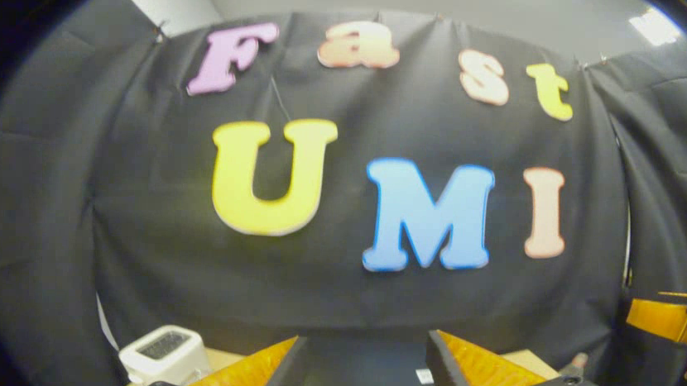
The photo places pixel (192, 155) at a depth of 49.2 cm.
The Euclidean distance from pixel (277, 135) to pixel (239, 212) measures 17.8 cm.
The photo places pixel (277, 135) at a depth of 48.7 cm.
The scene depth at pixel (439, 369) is 8.7 cm.
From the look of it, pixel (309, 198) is 46.3 cm from the camera.
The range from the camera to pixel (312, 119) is 48.3 cm.
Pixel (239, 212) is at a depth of 47.1 cm.
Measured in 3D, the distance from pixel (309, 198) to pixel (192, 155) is 28.2 cm.
